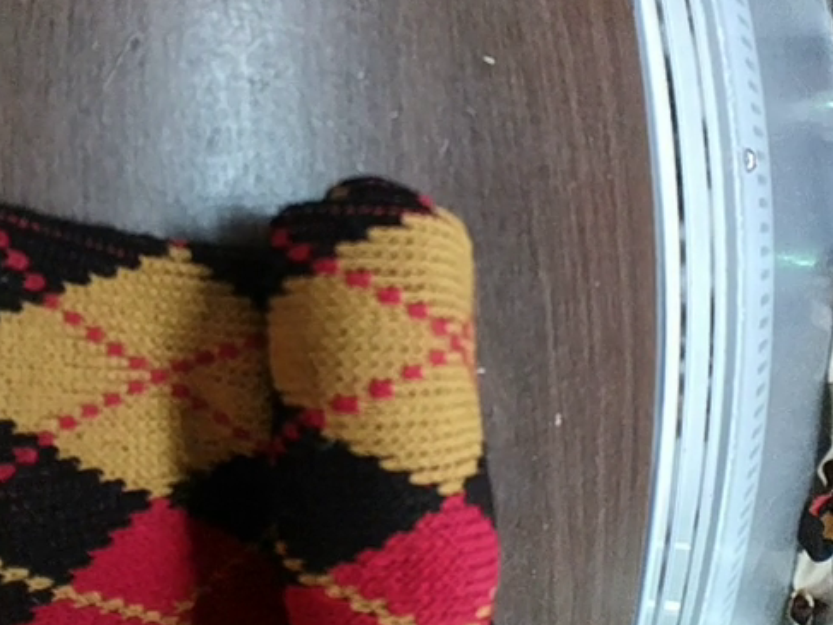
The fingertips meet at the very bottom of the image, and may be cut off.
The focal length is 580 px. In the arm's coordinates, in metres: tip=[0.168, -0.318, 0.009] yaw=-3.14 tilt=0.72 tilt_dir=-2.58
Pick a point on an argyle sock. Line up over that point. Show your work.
Argyle sock: pixel (389, 540)
Where the gripper would land: (360, 586)
Offset right in the image ≈ -0.020 m, ignoring height (the point only appears right of the landing spot because of the viewpoint)
Offset up in the image ≈ 0.030 m
Image right, in the arm's axes = (cos(yaw), sin(yaw)) = (cos(-3.14), sin(-3.14)) = (-1.000, -0.002)
Image up, in the arm's axes = (-sin(yaw), cos(yaw)) = (0.002, -1.000)
Move = offset right · image right + offset up · image up = -0.020 · (-1.000, -0.002) + 0.030 · (0.002, -1.000) = (0.020, -0.030) m
New position = tip + move = (0.168, -0.318) + (0.020, -0.030) = (0.188, -0.348) m
Distance to move = √(0.020² + (-0.030)²) = 0.036 m
Lined up already (within 0.02 m)? 0.036 ≥ 0.02, so no
